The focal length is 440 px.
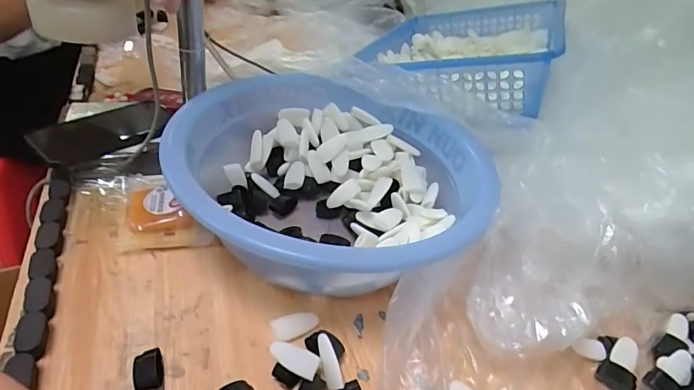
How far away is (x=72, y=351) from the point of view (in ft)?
1.20

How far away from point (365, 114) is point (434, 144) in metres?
0.10

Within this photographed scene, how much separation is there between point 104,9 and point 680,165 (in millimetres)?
678

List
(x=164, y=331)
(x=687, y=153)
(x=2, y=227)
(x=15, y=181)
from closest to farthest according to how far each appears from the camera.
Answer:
(x=164, y=331) → (x=687, y=153) → (x=15, y=181) → (x=2, y=227)

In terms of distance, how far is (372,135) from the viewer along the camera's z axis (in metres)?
0.60

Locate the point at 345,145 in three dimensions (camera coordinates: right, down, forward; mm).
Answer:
(-2, -64, 567)

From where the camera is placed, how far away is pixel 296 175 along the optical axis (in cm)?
57.6

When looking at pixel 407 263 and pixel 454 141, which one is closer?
pixel 407 263

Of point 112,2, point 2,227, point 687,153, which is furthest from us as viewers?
point 2,227

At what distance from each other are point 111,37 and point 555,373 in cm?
54.5

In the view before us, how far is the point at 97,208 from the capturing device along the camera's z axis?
0.50 metres

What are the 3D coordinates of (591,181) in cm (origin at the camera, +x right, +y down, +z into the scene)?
(30.0, -1.7, 54.3)

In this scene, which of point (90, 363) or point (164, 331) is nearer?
point (90, 363)

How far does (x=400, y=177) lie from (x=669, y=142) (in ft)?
1.05

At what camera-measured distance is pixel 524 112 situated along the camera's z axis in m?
0.59

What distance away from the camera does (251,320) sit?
413 mm

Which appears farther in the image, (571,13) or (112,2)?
(571,13)

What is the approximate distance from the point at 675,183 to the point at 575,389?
29.0 cm

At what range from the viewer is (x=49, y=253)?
42.2 centimetres

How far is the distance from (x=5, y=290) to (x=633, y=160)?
989 millimetres

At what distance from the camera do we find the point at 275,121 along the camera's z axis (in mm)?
603

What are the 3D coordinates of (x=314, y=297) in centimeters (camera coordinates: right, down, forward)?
(-3.3, 10.3, 44.4)

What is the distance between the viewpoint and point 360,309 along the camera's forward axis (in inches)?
17.49
